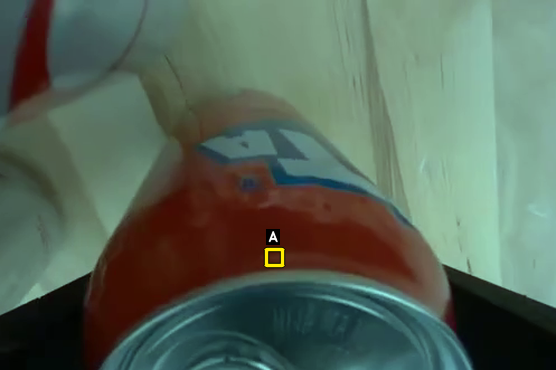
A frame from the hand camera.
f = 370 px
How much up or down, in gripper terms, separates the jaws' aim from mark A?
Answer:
up by 2.8 centimetres
